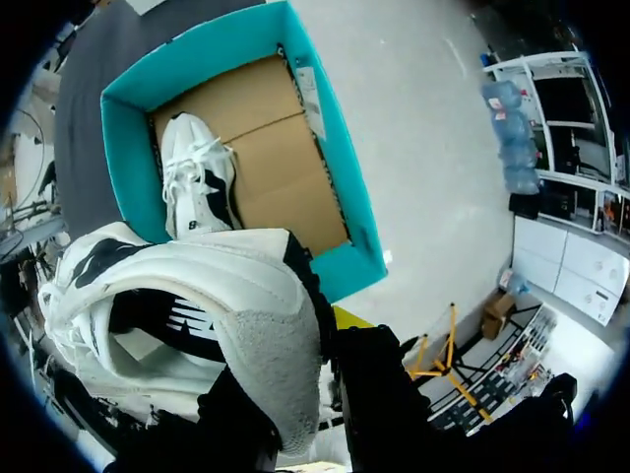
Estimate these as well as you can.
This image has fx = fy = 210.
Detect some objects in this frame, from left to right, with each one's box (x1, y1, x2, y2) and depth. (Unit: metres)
1. teal cardboard shoebox: [101, 2, 386, 303], 0.283 m
2. brown cardboard box: [151, 56, 348, 256], 0.301 m
3. yellow tripod stand: [407, 304, 492, 422], 1.368 m

